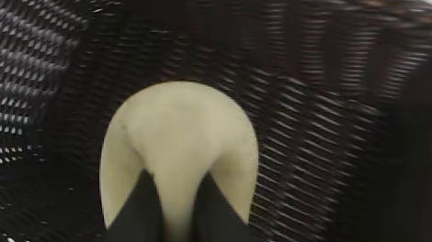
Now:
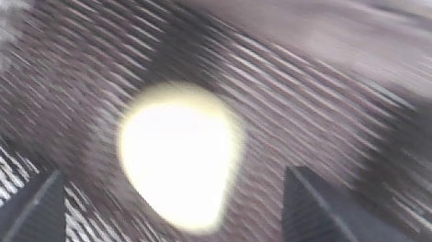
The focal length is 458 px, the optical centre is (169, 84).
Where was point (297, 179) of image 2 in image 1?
on the gripper
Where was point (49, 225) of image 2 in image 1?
on the gripper
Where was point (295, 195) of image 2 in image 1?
on the gripper
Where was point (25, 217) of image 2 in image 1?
on the gripper
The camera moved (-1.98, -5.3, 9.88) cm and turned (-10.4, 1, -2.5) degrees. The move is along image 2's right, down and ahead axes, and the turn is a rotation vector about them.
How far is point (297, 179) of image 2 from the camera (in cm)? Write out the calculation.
In image 1: it moves with the camera, so can't triangulate
Depth by eye: about 10.7 cm
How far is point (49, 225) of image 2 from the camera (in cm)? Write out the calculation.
In image 1: it moves with the camera, so can't triangulate
Depth by eye: about 10.4 cm
